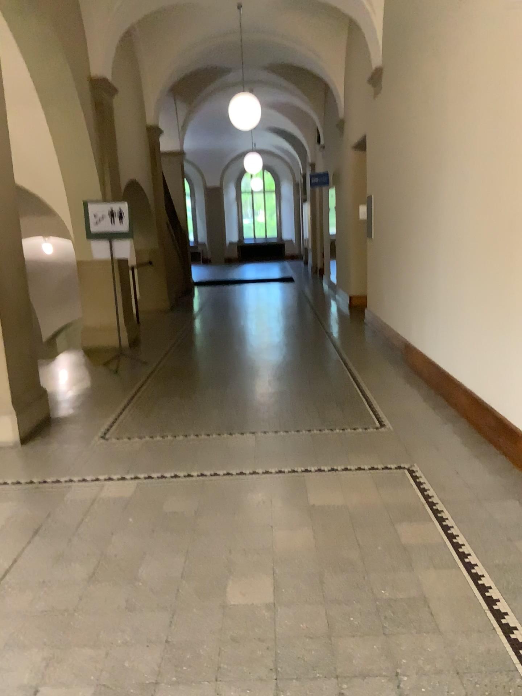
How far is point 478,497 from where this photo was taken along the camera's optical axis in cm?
306

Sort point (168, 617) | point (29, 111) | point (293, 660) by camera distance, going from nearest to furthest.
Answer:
point (293, 660) → point (168, 617) → point (29, 111)

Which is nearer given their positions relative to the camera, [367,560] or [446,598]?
[446,598]

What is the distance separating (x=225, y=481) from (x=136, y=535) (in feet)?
2.37

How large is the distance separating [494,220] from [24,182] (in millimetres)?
3487

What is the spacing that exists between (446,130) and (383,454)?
2.52 m

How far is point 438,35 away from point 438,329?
2.34 metres

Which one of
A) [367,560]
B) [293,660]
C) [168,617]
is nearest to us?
[293,660]

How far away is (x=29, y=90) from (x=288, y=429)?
3353mm

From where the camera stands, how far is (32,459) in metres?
3.92

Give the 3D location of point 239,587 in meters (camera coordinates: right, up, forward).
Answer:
(-0.09, -1.02, 2.41)

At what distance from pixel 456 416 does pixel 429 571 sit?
2069 millimetres

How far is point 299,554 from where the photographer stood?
2.63 m

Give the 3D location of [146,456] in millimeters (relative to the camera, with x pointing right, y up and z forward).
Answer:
(-753, -776, 3867)

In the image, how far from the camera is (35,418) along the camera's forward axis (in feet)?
14.5

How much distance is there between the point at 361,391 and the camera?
4.90 meters

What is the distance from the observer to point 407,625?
214cm

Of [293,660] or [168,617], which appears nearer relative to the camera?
[293,660]

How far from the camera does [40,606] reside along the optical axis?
2348 millimetres

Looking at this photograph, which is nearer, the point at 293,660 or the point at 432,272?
the point at 293,660

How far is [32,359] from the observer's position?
4488mm

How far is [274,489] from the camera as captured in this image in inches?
130

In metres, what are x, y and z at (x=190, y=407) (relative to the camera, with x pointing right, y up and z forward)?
(-0.57, -0.56, 4.78)
